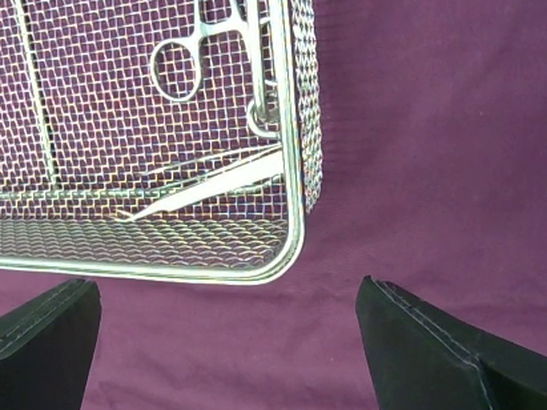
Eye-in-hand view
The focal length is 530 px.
### How distant is the cloth near 487,29 from the gripper fingertips?
approximately 6.1 inches

